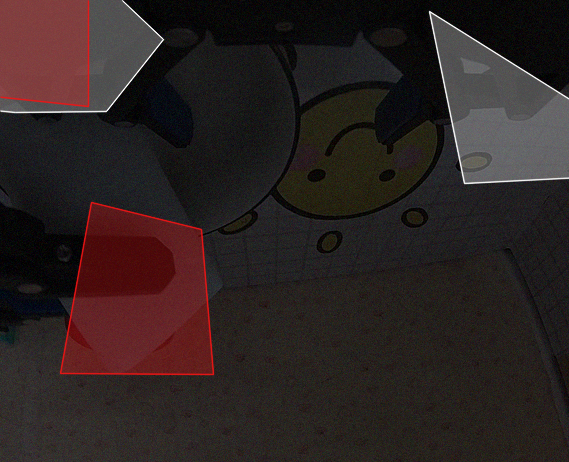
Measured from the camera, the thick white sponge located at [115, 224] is 107 millimeters away.
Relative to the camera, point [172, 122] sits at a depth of 109 millimeters.
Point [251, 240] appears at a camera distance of 270 millimeters.
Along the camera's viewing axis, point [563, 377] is 262 millimeters out.
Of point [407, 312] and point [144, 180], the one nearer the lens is point [144, 180].
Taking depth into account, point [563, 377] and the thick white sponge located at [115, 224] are 416 millimeters apart.
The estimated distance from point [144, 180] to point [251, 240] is 157 millimeters.
